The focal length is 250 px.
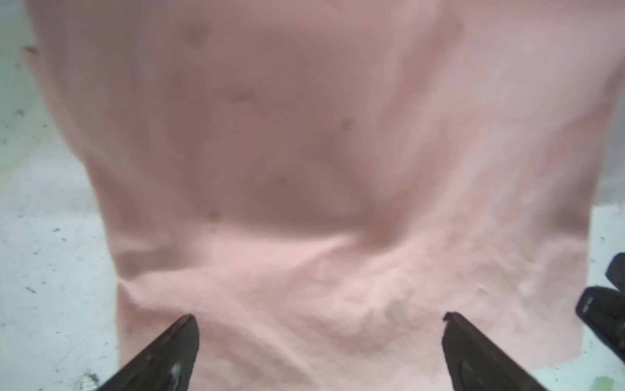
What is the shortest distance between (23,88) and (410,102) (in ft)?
0.55

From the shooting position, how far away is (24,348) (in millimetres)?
141

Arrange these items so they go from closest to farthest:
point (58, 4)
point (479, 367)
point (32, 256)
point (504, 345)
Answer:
point (479, 367)
point (58, 4)
point (32, 256)
point (504, 345)

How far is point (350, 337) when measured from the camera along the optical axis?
141 mm

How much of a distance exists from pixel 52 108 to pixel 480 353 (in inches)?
7.41

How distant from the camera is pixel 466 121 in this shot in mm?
108

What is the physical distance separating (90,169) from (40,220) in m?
0.04

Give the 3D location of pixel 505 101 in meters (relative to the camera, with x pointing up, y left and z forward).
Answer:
(0.040, -0.087, 0.109)

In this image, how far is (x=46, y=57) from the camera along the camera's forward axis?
0.365ft

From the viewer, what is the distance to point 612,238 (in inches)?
6.62

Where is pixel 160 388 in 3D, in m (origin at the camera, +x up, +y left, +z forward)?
(-0.055, 0.046, 0.082)

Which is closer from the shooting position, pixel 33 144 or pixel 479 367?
pixel 479 367

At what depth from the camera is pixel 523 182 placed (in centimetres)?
12.3

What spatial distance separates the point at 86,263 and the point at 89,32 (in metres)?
0.10

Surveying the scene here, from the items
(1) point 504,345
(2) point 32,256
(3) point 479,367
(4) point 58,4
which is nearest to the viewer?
(3) point 479,367

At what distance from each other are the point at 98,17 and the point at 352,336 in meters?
0.18

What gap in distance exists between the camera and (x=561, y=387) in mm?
212

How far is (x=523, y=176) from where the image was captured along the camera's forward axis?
0.12m

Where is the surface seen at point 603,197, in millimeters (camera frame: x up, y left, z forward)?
(-1, -184, 152)

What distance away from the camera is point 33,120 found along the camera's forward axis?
117 mm

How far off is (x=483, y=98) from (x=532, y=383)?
0.320 ft

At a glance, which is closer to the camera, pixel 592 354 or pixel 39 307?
pixel 39 307
